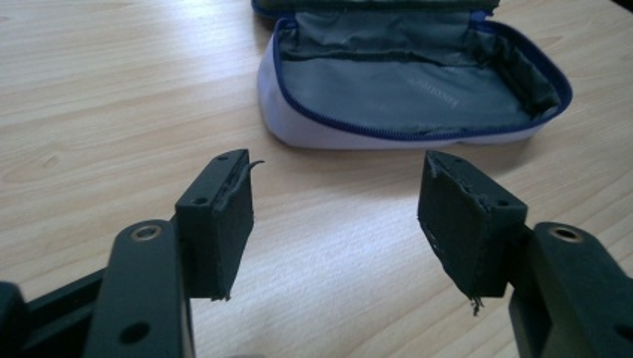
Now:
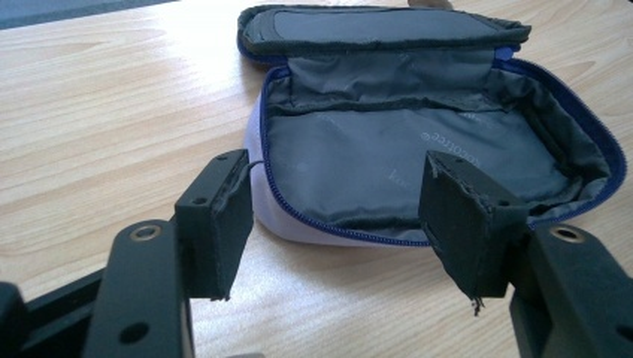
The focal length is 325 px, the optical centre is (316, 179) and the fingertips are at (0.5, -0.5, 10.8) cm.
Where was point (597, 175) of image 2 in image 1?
[550, 105]
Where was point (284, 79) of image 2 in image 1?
[291, 30]
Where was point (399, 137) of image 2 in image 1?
[389, 82]
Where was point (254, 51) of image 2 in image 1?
[266, 6]
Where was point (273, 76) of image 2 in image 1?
[282, 26]
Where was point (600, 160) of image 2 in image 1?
[554, 95]
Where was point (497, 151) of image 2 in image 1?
[472, 94]
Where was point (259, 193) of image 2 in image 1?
[271, 105]
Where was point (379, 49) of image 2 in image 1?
[372, 9]
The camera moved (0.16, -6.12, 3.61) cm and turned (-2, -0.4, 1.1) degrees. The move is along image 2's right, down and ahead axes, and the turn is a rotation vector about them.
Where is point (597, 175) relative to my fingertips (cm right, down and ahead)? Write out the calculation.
Same point in image 1: (550, 105)
Lens distortion: small
With the camera's turn undone = (550, 105) rotated by (2, 0.4, -1.1) degrees = (554, 88)
Disparity in y = 88 - 175 = -87 px
Pixels from centre = 88 - 179 = -91 px
Depth = (focal length * move down - pixels from centre * move ahead) / disparity = (325 * (-6.12) - (-91) * 3.61) / (-87) = (-1989 - (-328.51)) / (-87) = -1660.49 / (-87) = 19.1 cm
Right of the camera: about 16.7 cm
Down from the camera: about -0.2 cm
Offset = (right, down, depth) - fingertips = (16.7, -0.2, 19.1) - (0.5, -0.5, 10.8) = (16.2, 0.3, 8.3) cm
Is that point where the fingertips would close? no
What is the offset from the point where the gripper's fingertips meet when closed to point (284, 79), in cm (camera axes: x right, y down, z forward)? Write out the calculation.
Same point in image 1: (291, 30)
Lens distortion: small
With the camera's turn undone = (291, 30) rotated by (2, 0.4, -1.1) degrees = (290, 17)
Disparity in y = 17 - 79 = -62 px
Pixels from centre = 17 - 179 = -162 px
Depth = (focal length * move down - pixels from centre * move ahead) / disparity = (325 * (-6.12) - (-162) * 3.61) / (-62) = (-1989 - (-584.82)) / (-62) = -1404.18 / (-62) = 22.6 cm
Right of the camera = (x - centre x) * depth / focal length = (284 - 316) * 22.6 / 325 = -2.2 cm
Down from the camera = (y - centre y) * depth / focal length = (79 - 179) * 22.6 / 325 = -7.0 cm
Offset = (right, down, depth) - fingertips = (-2.2, -7.0, 22.6) - (0.5, -0.5, 10.8) = (-2.7, -6.5, 11.8) cm
Is that point where the fingertips would close? no
